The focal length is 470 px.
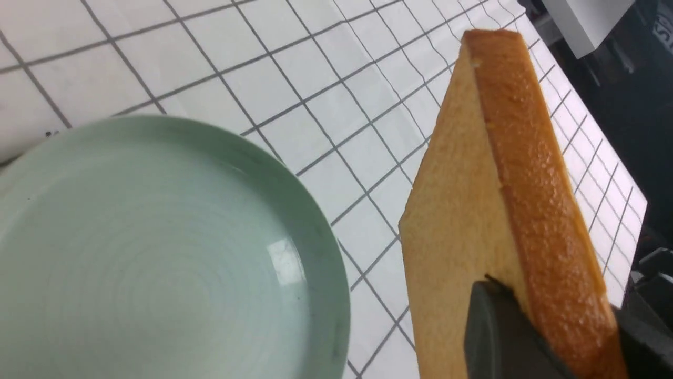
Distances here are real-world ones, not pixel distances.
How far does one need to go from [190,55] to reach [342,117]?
0.12 metres

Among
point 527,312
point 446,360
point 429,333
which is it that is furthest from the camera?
point 429,333

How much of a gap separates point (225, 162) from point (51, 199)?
3.46 inches

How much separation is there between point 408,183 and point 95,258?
0.25 meters

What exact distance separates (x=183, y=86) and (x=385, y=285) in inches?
7.63

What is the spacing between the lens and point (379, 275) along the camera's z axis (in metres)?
0.34

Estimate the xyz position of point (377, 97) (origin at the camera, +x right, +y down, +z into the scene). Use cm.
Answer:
(3.4, -8.7, 42.2)

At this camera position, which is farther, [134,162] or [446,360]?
[134,162]

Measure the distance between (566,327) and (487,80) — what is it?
0.06 metres

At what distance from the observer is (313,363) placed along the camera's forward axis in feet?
0.87

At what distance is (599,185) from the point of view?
590 mm

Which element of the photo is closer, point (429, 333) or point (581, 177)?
point (429, 333)

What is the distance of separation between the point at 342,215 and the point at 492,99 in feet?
0.78

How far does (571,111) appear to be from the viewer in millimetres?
619

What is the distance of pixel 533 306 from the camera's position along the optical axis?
0.09 m

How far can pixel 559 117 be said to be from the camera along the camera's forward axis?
58.9 cm

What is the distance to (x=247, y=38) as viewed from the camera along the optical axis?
35.2 centimetres

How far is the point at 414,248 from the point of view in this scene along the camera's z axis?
190 millimetres

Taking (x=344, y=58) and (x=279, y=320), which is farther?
(x=344, y=58)

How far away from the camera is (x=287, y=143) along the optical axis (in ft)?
1.11

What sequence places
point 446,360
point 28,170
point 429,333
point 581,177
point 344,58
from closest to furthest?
point 446,360, point 429,333, point 28,170, point 344,58, point 581,177

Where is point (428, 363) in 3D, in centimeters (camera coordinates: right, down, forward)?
(3.1, 5.8, 16.5)

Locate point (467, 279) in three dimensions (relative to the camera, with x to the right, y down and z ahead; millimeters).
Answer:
(33, 22, 122)
